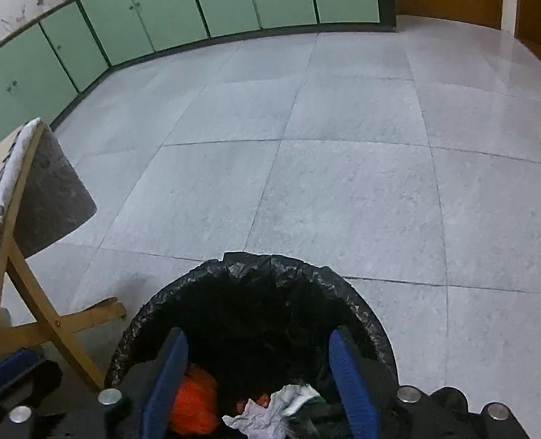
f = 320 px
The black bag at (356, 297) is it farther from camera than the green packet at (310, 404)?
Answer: No
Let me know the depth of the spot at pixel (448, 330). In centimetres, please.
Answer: 55.4 centimetres
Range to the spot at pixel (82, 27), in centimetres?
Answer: 180.0 centimetres
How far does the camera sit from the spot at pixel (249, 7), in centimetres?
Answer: 167.4 centimetres
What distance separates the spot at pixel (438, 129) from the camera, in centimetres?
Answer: 95.8 centimetres
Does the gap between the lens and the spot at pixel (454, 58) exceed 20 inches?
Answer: Yes
